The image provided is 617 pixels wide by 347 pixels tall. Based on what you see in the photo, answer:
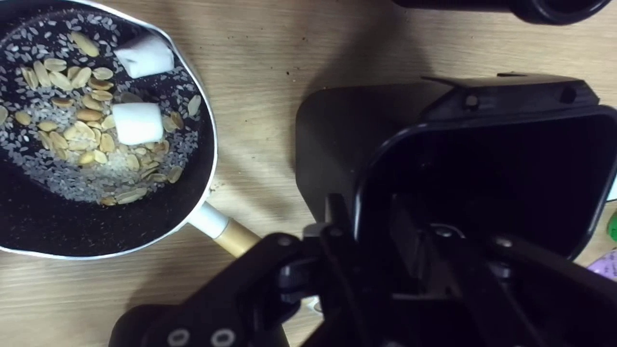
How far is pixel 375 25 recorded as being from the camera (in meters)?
0.31

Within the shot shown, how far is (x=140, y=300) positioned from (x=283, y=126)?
0.22 metres

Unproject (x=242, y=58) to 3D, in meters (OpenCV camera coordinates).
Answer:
(-0.054, -0.096, 0.289)

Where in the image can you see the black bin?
[332, 145]

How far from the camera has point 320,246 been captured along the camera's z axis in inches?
4.80

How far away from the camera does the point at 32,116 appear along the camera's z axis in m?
0.26

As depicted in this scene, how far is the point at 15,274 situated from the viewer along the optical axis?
0.30 metres

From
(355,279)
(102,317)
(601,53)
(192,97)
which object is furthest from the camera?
(601,53)

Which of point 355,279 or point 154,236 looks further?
point 154,236

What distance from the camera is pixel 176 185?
305 mm

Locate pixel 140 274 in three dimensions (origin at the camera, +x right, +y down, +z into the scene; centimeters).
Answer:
(-16.1, 9.5, 33.8)

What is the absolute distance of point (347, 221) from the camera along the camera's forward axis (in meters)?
0.14

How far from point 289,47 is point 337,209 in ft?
0.64

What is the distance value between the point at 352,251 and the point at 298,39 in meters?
0.23

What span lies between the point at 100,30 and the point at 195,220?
15.0 centimetres

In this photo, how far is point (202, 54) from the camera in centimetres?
27.9

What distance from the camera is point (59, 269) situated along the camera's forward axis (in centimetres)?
31.2

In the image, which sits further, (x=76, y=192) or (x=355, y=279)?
(x=76, y=192)
